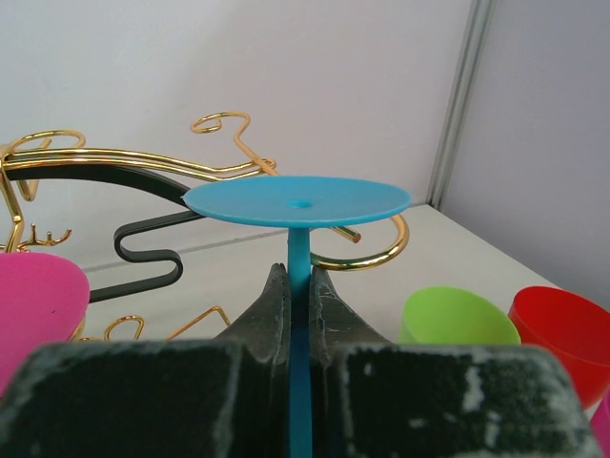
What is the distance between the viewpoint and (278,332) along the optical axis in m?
0.085

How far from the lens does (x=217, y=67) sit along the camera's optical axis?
0.531m

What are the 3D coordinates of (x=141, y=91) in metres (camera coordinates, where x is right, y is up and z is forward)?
(-0.227, 0.189, 0.503)

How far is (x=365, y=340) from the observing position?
0.078 m

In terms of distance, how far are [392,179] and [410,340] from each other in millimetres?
567

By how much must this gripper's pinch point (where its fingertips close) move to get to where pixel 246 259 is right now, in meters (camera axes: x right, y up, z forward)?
(-0.100, -0.030, 0.469)

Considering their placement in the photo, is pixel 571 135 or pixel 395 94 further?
pixel 395 94

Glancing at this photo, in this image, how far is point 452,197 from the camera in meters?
0.829

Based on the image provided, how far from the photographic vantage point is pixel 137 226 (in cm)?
21.7

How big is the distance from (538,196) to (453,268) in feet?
0.683

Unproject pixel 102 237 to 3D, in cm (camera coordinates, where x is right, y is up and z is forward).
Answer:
(-32.4, -1.2, 58.0)

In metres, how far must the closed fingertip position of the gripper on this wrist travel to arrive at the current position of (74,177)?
0.126

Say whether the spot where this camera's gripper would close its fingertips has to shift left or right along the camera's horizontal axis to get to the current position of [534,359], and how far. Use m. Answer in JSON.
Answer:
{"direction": "right", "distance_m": 0.023}

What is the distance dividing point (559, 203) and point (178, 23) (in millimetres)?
654

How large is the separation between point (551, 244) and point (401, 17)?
470mm

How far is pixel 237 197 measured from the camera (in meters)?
0.132

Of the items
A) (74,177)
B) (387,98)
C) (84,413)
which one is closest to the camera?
(84,413)

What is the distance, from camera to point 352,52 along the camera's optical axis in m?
0.610

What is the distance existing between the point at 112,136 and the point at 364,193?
1.618ft

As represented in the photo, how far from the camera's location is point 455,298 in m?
0.307

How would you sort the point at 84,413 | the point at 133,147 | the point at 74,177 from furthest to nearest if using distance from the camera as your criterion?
the point at 133,147 → the point at 74,177 → the point at 84,413

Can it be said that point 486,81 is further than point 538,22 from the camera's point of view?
Yes

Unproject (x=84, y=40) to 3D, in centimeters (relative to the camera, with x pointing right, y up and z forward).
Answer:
(-27.4, 23.1, 44.9)

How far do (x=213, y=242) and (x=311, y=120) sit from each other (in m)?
0.275

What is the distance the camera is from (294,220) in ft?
0.339

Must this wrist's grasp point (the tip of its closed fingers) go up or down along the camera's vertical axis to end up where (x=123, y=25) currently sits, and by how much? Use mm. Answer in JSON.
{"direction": "up", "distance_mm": 274}

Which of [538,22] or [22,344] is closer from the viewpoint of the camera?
[22,344]
